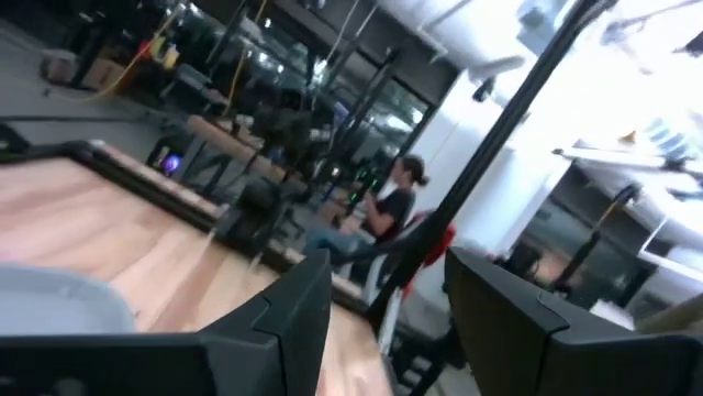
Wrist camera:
| camera-to-plate at pixel (60, 303) distance | 38 centimetres. |
| camera-to-point (17, 205) distance | 48 centimetres. |
| camera-to-point (410, 67) distance | 450 centimetres. |
| camera-to-point (631, 123) distance | 314 centimetres. |
| camera-to-point (488, 267) distance | 9 centimetres. |
| camera-to-point (44, 155) distance | 63 centimetres. |
| estimated depth of point (519, 162) | 423 centimetres. |
